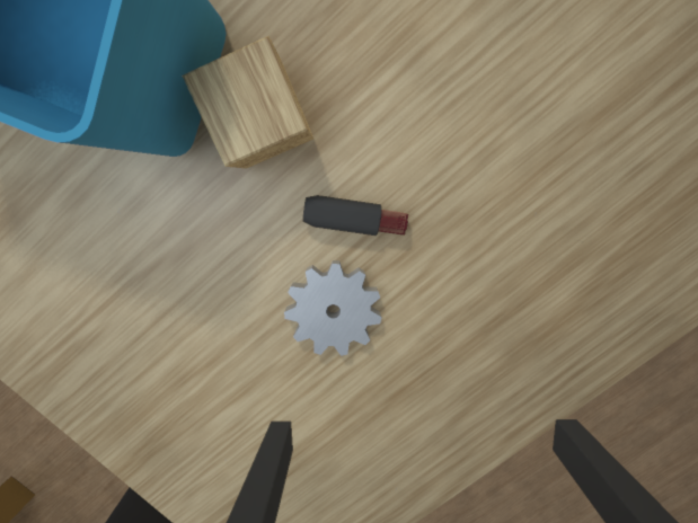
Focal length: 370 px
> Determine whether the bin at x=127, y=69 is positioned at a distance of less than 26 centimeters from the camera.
Yes
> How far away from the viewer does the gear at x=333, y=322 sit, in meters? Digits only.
0.215
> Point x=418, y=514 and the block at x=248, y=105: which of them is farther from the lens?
point x=418, y=514
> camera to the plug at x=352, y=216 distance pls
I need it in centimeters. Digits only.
19.8
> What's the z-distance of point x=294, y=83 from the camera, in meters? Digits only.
0.195
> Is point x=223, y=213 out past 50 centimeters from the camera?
No
